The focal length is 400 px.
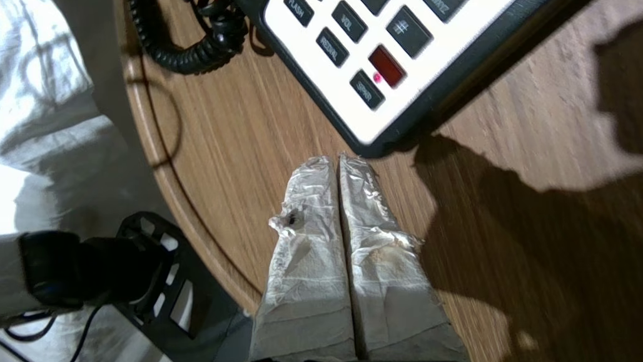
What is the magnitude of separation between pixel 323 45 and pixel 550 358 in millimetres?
164

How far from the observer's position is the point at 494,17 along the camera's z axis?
4.75 inches

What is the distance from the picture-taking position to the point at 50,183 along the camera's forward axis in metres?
0.498

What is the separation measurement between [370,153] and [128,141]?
46.6 cm

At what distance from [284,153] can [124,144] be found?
15.26 inches

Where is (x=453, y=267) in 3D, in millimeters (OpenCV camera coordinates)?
(62, 41, 193)

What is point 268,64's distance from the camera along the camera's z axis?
0.226 m

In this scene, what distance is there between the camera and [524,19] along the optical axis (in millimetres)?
117

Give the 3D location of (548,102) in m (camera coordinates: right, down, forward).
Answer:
(0.081, -0.028, 0.151)

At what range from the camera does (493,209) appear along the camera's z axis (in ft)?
0.573

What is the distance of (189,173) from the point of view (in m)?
0.298

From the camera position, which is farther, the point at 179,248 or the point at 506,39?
the point at 179,248

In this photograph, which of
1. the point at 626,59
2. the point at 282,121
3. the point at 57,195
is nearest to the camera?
the point at 626,59

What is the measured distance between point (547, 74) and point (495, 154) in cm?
3.5

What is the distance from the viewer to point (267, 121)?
0.781 ft

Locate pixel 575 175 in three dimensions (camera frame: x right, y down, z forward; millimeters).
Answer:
(92, -2, 152)

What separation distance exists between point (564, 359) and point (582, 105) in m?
0.106

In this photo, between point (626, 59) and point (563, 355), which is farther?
point (563, 355)

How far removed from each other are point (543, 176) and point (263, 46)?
15.3 cm

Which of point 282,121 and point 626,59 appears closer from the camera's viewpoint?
point 626,59

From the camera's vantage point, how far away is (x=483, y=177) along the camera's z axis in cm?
17.3

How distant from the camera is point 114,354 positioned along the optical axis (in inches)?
28.98

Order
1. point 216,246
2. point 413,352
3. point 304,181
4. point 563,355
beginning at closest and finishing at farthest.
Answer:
1. point 413,352
2. point 304,181
3. point 563,355
4. point 216,246
